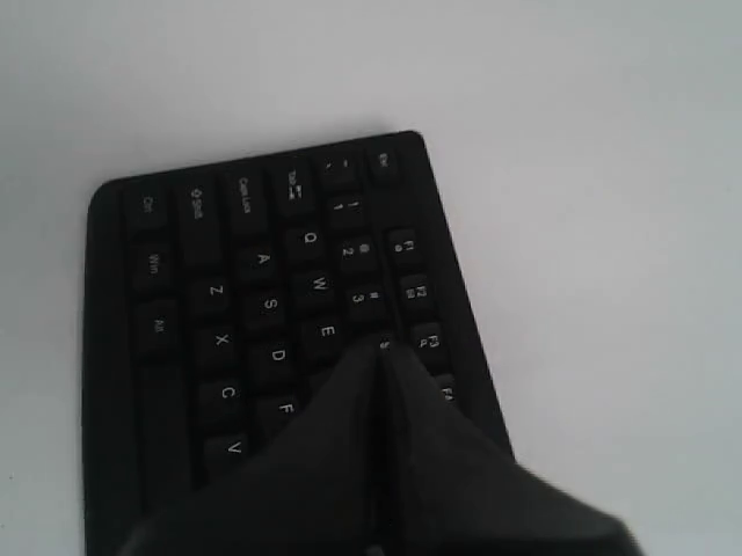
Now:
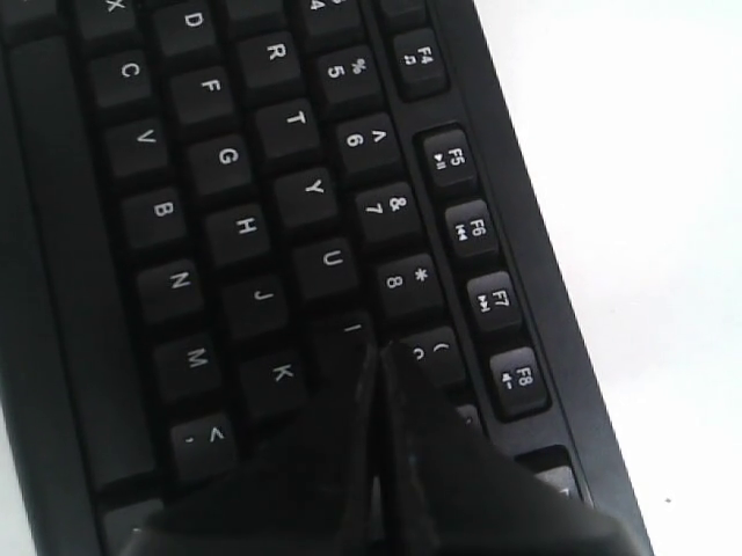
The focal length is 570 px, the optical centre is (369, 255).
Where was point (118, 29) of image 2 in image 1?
[222, 360]
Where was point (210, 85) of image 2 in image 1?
[285, 408]
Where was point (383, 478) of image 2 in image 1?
on the gripper
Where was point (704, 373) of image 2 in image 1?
out of view
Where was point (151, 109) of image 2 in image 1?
[240, 425]
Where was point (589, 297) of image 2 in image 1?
out of view
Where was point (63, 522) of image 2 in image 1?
out of view
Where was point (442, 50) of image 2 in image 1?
[459, 390]
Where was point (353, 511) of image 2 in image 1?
on the gripper
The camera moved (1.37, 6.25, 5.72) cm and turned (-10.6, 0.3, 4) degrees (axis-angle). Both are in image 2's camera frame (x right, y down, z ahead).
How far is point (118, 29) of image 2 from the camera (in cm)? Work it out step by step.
In image 1: (222, 360)
Lens distortion: small
Corrected for the turn = (222, 360) rotated by (10.6, -0.3, -4) degrees = (225, 263)
Parallax in y = 263 − 29 = 234 px
Pixels from centre = 263 − 255 = 8 px
Depth = (focal length × move down − pixels from centre × move ahead) ÷ parallax = (570 × 6.25 − 8 × 5.72) ÷ 234 = (3562.5 − 45.76) ÷ 234 = 3516.74 ÷ 234 = 15.0 cm
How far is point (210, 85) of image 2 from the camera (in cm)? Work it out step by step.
In image 1: (285, 408)
Lens distortion: small
Corrected for the turn = (285, 408) rotated by (10.6, -0.3, -4) degrees = (292, 305)
Parallax in y = 305 − 85 = 220 px
Pixels from centre = 305 − 255 = 50 px
Depth = (focal length × move down − pixels from centre × move ahead) ÷ parallax = (570 × 6.25 − 50 × 5.72) ÷ 220 = (3562.5 − 286) ÷ 220 = 3276.5 ÷ 220 = 14.9 cm
